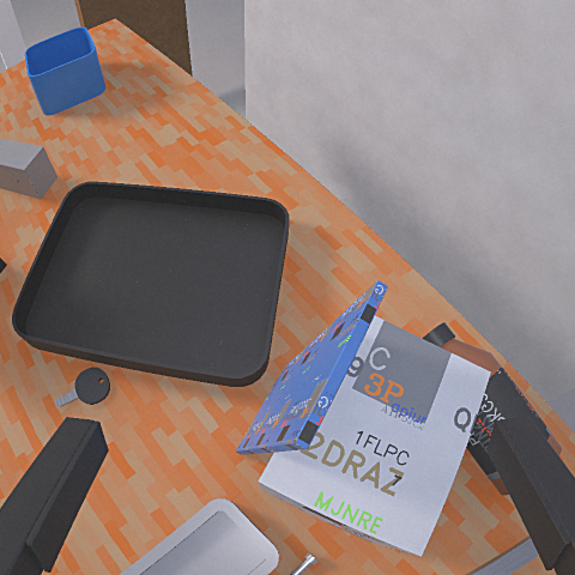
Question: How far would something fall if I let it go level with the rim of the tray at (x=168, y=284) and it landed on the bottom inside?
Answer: around 19mm

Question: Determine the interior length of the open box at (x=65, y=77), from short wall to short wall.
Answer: around 95mm

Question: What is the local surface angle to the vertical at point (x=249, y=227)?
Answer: around 90°

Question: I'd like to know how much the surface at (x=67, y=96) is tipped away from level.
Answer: around 90°

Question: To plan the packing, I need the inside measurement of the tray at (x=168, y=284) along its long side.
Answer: around 206mm

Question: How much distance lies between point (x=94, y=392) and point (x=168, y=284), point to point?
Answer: around 105mm

